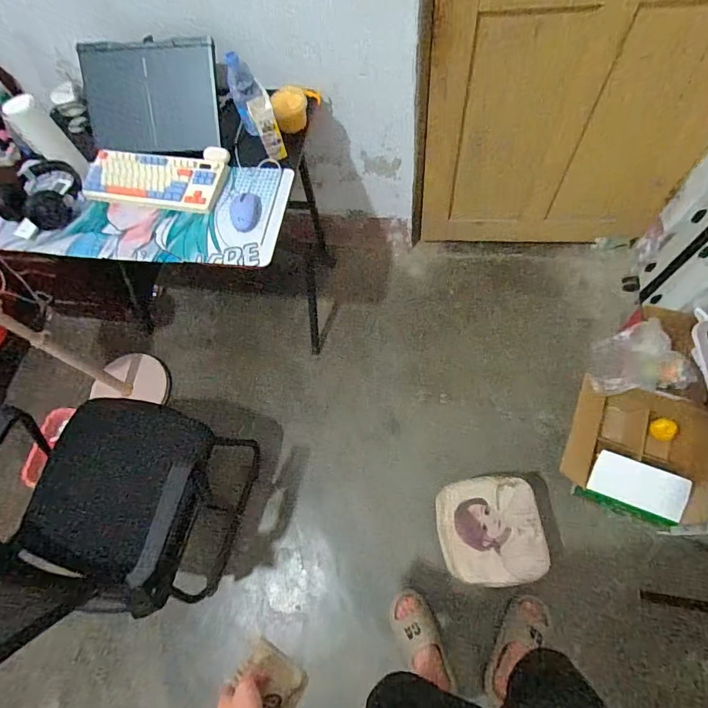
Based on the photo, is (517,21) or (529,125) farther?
(529,125)

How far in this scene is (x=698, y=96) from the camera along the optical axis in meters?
1.159

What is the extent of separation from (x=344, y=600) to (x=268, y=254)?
112.7cm

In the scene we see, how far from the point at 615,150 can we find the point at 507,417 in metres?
0.931

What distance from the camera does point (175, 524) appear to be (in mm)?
1017

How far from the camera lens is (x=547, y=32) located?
1.015 meters

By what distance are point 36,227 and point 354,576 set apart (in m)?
1.367

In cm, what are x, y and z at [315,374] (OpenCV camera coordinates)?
(-14.7, 7.8, 167.1)

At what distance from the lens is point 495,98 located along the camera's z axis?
118.0cm

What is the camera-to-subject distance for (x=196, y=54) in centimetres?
100.6

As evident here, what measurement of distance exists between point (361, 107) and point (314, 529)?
134.3cm

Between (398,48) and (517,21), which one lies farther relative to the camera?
(398,48)

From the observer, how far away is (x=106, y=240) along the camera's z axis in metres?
1.058

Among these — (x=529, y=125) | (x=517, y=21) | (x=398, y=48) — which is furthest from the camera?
(x=529, y=125)

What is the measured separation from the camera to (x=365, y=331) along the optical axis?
5.572 feet

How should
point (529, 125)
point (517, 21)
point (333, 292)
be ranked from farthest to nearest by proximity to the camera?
point (333, 292) > point (529, 125) > point (517, 21)

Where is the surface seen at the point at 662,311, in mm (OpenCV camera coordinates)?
(986, -136, 1390)

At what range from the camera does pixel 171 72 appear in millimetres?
1031

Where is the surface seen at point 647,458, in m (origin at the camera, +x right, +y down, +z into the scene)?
(0.936, 0.333, 1.389)

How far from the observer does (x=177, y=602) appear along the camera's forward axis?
1.388 metres

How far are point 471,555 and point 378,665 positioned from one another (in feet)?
1.712

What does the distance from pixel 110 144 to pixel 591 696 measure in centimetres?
147.9

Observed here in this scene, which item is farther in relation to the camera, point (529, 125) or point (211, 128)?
point (529, 125)
